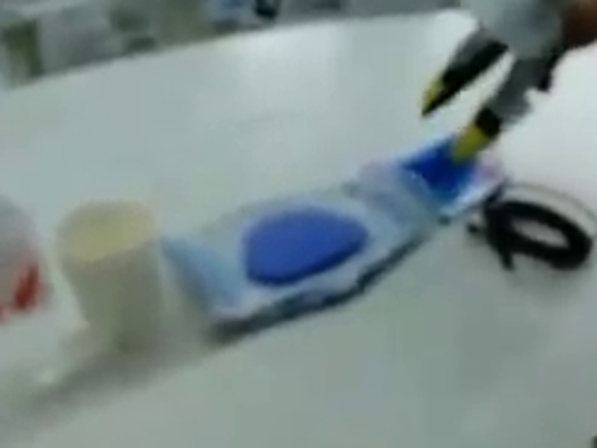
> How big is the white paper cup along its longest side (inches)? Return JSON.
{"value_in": 3.7}
